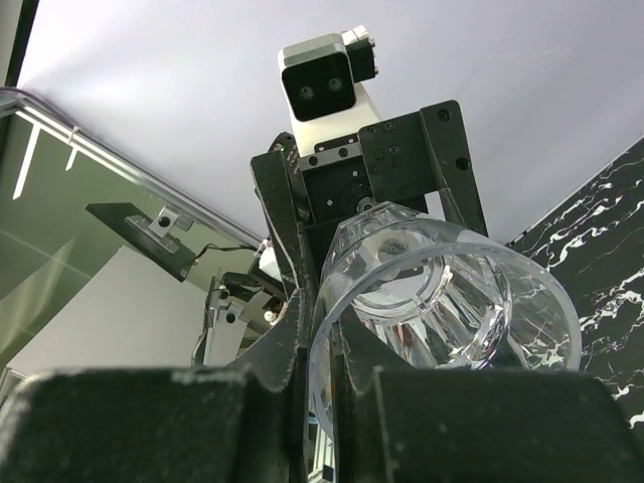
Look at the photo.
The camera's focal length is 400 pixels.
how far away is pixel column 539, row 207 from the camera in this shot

75.3 cm from the camera.

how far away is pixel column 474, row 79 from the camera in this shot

65.5 cm from the camera.

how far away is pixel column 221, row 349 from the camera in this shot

95.9 cm from the camera.

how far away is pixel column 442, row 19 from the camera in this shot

61.0 cm from the camera.

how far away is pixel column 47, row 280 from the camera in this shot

325.5 cm from the camera.

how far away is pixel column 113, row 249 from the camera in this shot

300.3 cm from the camera.

